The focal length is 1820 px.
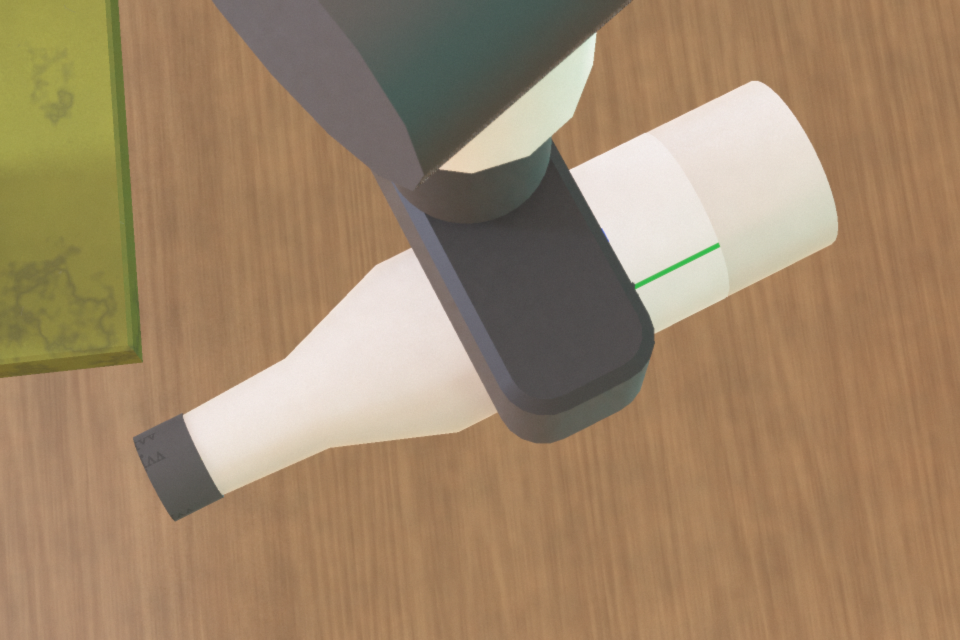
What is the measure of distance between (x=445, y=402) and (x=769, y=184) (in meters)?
0.122

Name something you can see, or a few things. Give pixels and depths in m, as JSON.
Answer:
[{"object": "bottle", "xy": [405, 356], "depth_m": 0.560}]

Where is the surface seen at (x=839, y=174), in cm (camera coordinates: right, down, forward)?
(34.9, -14.1, 177.1)

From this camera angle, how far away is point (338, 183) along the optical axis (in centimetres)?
176.7

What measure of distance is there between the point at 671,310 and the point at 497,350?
16.5cm

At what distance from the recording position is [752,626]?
166.0 centimetres

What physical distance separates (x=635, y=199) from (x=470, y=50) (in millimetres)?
288

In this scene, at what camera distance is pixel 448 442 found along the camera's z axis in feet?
5.585

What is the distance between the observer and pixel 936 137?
5.843 ft

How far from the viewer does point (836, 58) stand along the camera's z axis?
1801 mm

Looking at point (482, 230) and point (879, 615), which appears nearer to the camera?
point (482, 230)

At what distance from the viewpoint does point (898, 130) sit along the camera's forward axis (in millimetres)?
1783

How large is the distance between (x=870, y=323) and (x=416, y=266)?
1.227 meters

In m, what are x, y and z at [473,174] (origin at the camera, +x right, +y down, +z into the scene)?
(-0.001, -0.032, 0.397)

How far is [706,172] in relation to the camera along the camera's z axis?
571mm

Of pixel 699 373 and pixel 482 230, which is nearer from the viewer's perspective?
pixel 482 230

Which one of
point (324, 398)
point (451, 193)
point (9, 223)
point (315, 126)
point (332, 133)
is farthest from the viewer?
point (315, 126)

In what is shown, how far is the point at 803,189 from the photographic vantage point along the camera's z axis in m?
0.573
